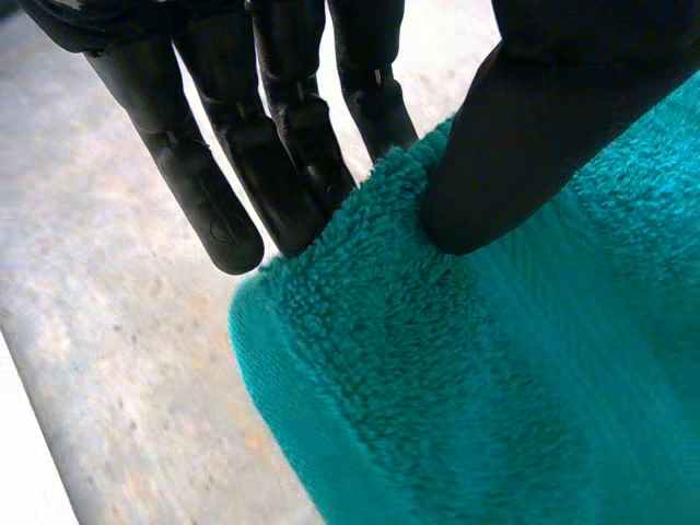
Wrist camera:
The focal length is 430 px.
(1) the surface at (155, 488) vs the surface at (175, 327), which is further away
Solution: The surface at (175, 327)
(2) Report the depth value at the surface at (185, 328). Measure in meters.
Solution: 0.534 m
(3) Give me the range from the camera to the surface at (263, 506). Measure in meters.
Solution: 0.446 m
